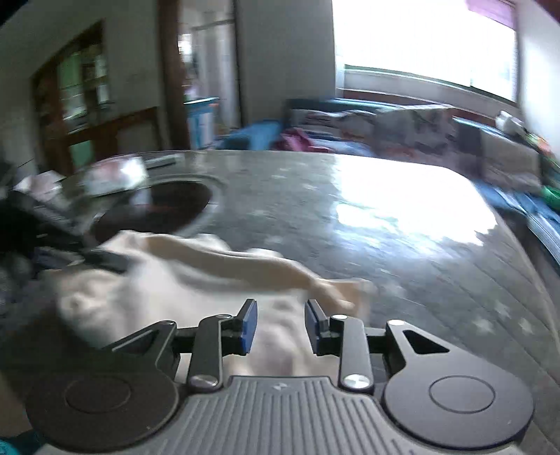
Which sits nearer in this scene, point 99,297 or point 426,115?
point 99,297

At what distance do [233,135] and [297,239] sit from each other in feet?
4.103

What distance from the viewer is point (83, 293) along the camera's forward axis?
18.9 centimetres

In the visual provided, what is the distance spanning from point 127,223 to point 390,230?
394 mm

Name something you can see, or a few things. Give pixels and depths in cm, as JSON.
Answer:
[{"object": "white packet", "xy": [112, 178], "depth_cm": 44.5}]

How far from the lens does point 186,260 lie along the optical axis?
0.246 meters

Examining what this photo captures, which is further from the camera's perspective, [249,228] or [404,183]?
[404,183]

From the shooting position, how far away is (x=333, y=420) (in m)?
0.044

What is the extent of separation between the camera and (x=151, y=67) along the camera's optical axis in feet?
6.035

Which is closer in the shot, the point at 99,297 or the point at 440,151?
the point at 99,297

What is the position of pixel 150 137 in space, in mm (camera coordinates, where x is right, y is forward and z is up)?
(-1295, 2222, 1062)

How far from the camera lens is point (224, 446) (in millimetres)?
38

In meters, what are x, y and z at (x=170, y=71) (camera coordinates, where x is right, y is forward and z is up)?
(-1.025, 1.891, 1.608)

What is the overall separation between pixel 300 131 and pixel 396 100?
40.68 inches

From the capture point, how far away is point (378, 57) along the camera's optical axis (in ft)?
6.456

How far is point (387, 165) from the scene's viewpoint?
52.8 centimetres

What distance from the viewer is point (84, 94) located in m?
2.141

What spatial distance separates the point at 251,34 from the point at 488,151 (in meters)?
2.027
